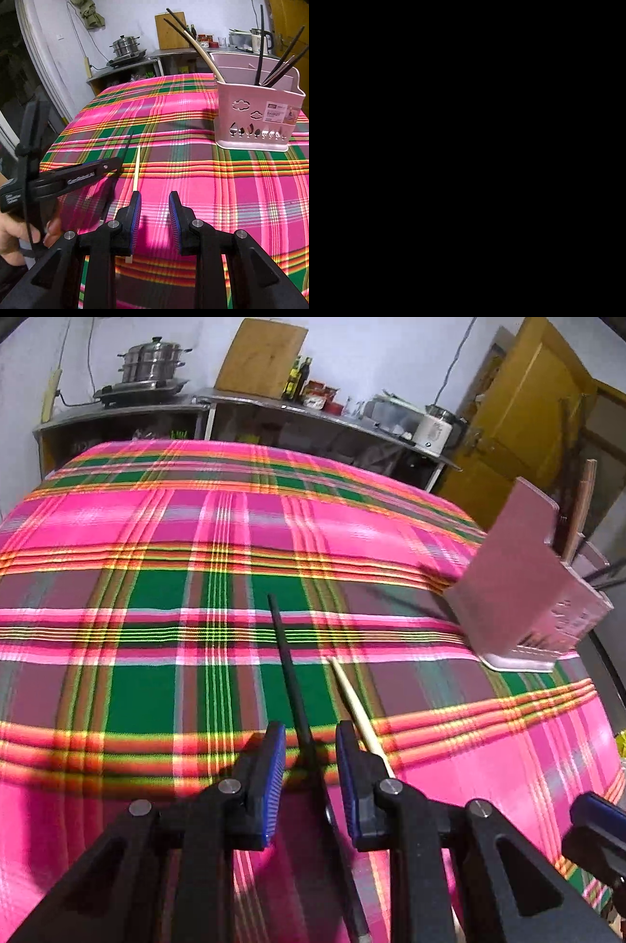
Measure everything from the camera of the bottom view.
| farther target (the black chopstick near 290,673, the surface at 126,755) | black chopstick near 290,673 |
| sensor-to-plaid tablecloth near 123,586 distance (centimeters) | 16 |
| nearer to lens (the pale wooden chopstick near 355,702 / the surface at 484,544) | pale wooden chopstick near 355,702 |
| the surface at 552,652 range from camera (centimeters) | 23 |
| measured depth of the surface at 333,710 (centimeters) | 15 |
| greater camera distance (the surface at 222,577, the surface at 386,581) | surface at 386,581 |
